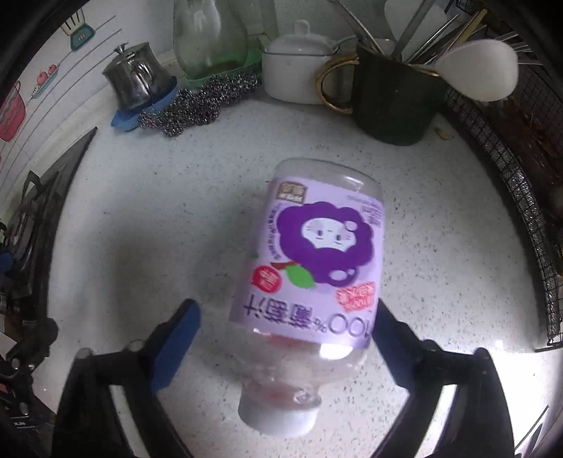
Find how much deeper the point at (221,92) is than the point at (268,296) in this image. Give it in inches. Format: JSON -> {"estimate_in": 4.3}
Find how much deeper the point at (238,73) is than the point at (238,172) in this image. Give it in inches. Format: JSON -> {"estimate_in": 1.1}
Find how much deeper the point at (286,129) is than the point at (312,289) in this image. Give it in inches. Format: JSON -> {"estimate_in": 4.4}
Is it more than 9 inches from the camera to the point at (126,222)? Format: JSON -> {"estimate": false}
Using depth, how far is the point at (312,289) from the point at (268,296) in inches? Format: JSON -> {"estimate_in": 0.7}
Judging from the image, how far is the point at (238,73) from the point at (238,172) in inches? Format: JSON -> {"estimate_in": 6.0}
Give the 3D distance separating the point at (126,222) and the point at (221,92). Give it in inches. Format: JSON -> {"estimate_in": 6.6}
